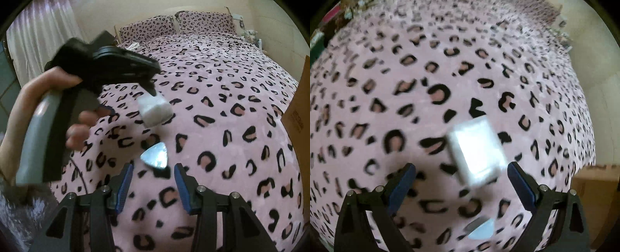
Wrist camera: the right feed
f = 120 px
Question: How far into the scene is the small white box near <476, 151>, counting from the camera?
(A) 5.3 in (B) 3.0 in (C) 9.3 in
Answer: A

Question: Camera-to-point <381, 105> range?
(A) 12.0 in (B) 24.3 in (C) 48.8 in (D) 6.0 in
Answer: D

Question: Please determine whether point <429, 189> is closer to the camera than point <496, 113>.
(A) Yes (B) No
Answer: A

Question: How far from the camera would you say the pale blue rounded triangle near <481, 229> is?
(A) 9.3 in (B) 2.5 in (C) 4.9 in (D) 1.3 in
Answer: C

